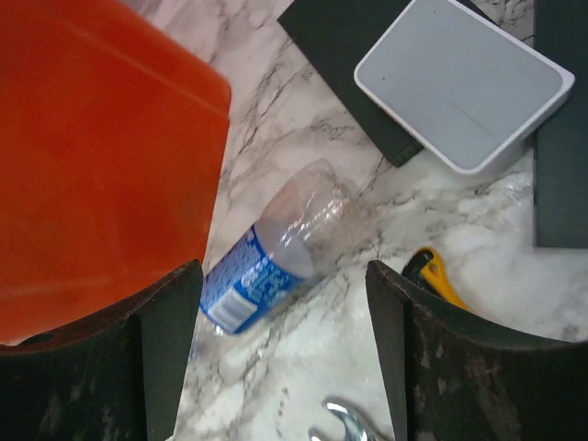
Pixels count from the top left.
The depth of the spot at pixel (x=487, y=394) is 0.057 m.
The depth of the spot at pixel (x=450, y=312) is 0.090 m.
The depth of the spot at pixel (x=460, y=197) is 0.241 m.
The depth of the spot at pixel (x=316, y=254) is 0.263 m.
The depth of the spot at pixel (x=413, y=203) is 0.256 m.
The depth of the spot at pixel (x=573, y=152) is 0.191 m.
